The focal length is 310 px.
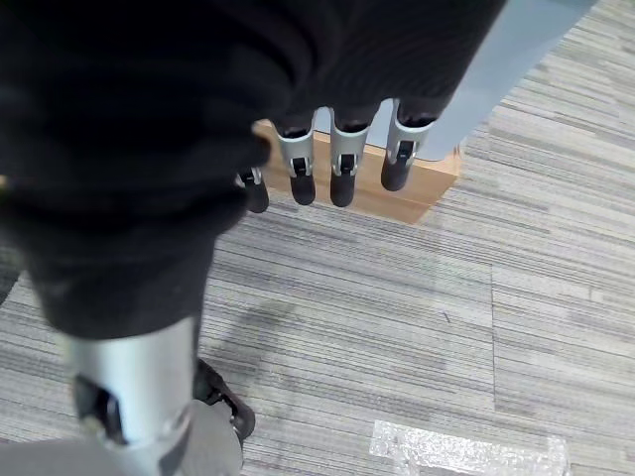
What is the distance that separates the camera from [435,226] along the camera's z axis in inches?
28.08

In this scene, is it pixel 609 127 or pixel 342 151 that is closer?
pixel 342 151

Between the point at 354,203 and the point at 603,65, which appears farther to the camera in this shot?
the point at 603,65

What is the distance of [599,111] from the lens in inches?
38.18

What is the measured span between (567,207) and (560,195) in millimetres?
36

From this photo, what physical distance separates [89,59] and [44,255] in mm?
29

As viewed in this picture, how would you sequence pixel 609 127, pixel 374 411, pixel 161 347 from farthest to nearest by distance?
1. pixel 609 127
2. pixel 374 411
3. pixel 161 347

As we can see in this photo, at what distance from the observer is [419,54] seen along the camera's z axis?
6.3cm

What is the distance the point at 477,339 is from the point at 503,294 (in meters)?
0.127

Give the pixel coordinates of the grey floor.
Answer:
(397, 326)

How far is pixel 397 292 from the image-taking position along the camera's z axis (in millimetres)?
637

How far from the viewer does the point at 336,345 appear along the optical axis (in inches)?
22.86

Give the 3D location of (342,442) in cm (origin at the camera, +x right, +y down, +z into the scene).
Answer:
(7.1, 31.2, 52.0)

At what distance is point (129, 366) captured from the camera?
6.1 centimetres

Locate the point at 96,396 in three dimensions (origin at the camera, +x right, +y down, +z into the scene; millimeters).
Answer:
(-41, 29, 64)

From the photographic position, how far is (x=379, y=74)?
69 mm

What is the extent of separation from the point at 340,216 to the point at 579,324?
55.5 centimetres

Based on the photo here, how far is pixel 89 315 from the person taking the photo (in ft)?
0.177
